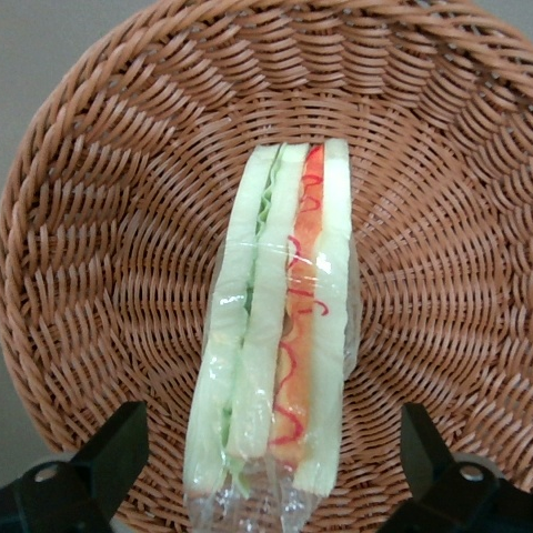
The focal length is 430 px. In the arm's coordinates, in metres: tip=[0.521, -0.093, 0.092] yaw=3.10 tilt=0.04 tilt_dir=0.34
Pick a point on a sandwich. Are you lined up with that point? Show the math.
Sandwich: pixel (279, 323)
Going straight down, the gripper lands at: (277, 410)
Gap right in the picture ≈ 0.002 m
Gap up in the picture ≈ 0.036 m
Picture right, in the arm's axes = (cos(yaw), sin(yaw)) = (cos(3.10), sin(3.10)) = (-0.999, 0.042)
Picture up, in the arm's axes = (-sin(yaw), cos(yaw)) = (-0.042, -0.999)
Move = gap right × picture right + gap up × picture up = 0.002 × (-0.999, 0.042) + 0.036 × (-0.042, -0.999) = (-0.004, -0.036) m
Goal = tip + move = (0.521, -0.093) + (-0.004, -0.036) = (0.517, -0.129) m
Distance to move = √((-0.004)² + (-0.036)²) = 0.036 m
Lined up (within 0.02 m)? 0.036 ≥ 0.02, so no
